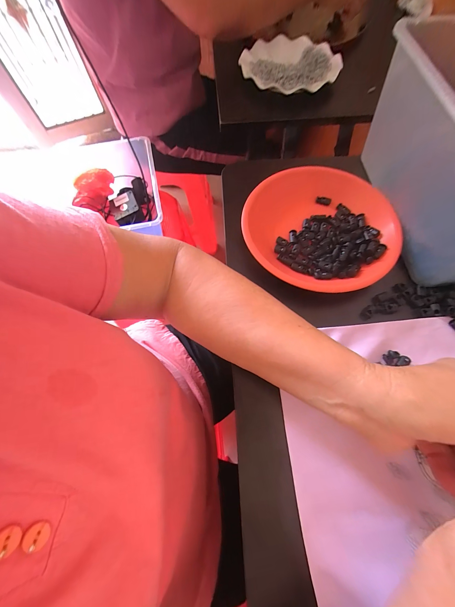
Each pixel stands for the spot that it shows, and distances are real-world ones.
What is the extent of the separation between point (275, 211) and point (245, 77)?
13.11 inches

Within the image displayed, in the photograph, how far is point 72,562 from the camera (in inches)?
5.21

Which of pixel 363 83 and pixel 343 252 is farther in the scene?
pixel 363 83

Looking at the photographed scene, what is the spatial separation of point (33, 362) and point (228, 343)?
140 mm

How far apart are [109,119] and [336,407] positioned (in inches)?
75.27

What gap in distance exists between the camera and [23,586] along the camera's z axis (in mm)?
119

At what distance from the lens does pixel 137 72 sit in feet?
2.008

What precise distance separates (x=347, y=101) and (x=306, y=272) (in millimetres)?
387

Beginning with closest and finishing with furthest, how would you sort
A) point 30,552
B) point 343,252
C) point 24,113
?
point 30,552 → point 343,252 → point 24,113

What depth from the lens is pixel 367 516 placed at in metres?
0.207

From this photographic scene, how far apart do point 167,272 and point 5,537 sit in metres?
0.197

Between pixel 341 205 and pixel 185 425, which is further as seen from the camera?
pixel 341 205

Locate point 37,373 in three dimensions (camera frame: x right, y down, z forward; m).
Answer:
(-0.109, 0.040, 0.138)

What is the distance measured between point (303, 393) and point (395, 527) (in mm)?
141

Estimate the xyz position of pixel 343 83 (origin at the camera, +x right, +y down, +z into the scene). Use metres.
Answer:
(0.215, -0.407, 0.442)

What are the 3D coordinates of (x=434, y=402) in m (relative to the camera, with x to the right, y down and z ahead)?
(0.133, 0.064, 0.154)

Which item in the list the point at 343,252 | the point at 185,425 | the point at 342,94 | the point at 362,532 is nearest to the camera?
the point at 362,532

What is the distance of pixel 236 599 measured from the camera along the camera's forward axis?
34.7 centimetres

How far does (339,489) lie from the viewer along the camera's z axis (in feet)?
0.704

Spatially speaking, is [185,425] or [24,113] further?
[24,113]

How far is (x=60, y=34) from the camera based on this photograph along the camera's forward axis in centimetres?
106.5

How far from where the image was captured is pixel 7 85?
3.815ft

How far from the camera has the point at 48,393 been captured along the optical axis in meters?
0.137
